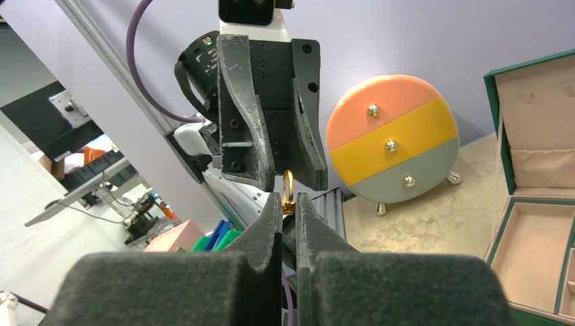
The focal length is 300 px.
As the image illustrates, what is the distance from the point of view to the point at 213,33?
0.28m

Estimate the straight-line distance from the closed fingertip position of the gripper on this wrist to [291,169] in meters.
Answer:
0.07

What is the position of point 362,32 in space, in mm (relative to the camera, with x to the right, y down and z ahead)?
(149, -291, 631)

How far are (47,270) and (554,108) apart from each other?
312.6cm

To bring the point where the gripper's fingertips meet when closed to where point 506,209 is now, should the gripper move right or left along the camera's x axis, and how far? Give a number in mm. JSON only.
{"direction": "right", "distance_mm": 284}

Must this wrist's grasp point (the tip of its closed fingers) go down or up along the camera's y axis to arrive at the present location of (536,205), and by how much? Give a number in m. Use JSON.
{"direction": "down", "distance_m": 0.033}

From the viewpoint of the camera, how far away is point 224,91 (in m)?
0.21

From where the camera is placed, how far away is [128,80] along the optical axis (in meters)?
0.72

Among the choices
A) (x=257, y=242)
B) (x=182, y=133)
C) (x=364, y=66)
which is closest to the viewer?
(x=257, y=242)

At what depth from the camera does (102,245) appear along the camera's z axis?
2659 mm

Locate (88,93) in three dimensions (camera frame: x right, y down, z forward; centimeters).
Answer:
(-55.7, -20.2, 79.3)

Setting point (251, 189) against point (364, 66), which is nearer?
point (251, 189)

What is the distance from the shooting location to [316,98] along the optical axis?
0.20 m

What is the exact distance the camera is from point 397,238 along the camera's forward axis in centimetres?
53.7

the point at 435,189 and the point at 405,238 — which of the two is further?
the point at 435,189

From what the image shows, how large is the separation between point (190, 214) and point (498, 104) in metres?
0.85

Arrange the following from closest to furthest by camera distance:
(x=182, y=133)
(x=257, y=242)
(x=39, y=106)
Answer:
1. (x=257, y=242)
2. (x=182, y=133)
3. (x=39, y=106)

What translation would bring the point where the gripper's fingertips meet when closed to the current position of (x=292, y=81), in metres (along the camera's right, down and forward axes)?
(0.001, -0.075, 0.056)

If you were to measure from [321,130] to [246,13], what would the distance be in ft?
1.71

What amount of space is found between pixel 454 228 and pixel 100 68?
0.89m

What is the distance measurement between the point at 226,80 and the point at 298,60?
5.4 cm

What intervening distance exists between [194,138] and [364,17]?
43.2 centimetres

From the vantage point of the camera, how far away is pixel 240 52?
19.9cm

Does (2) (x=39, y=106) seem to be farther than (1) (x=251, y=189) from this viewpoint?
Yes

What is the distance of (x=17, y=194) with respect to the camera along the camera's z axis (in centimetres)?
237.1

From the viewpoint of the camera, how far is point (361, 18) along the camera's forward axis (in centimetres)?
62.0

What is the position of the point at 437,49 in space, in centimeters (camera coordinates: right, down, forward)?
(31.1, -25.5, 62.9)
